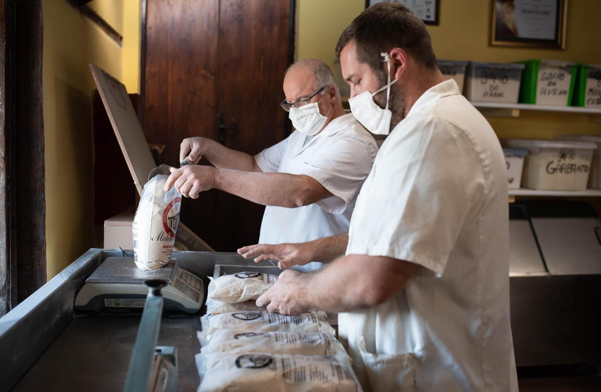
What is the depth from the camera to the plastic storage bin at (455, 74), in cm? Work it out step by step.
Edge pixels: (461, 60), (461, 93)
Actual span across the line of sight ≈ 18.8 cm
Span in pixels = 93 − 60 = 33 px
Focal length ≈ 480 px
Distance from the camera = focal length × actual span ÷ span in pixels = 480 × 18.8 ÷ 33 = 273.5 cm
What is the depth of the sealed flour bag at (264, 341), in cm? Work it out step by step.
Edge pixels: (201, 347), (342, 347)
Actual span across the line of sight ≈ 26.1 cm
Span in pixels = 342 − 201 = 141 px
Distance from the camera = focal length × actual span ÷ span in pixels = 480 × 26.1 ÷ 141 = 88.9 cm
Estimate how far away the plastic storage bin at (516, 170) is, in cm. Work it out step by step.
Edge pixels: (514, 148), (514, 189)
Actual span across the line of sight ≈ 24.7 cm
Span in pixels = 189 − 148 = 41 px
Distance from the camera = focal length × actual span ÷ span in pixels = 480 × 24.7 ÷ 41 = 289.2 cm
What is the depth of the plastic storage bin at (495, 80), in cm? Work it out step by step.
Edge pixels: (465, 82), (520, 82)
Actual span across the line of sight ≈ 32.1 cm
Span in pixels = 520 − 465 = 55 px
Distance from the camera = focal length × actual span ÷ span in pixels = 480 × 32.1 ÷ 55 = 280.1 cm
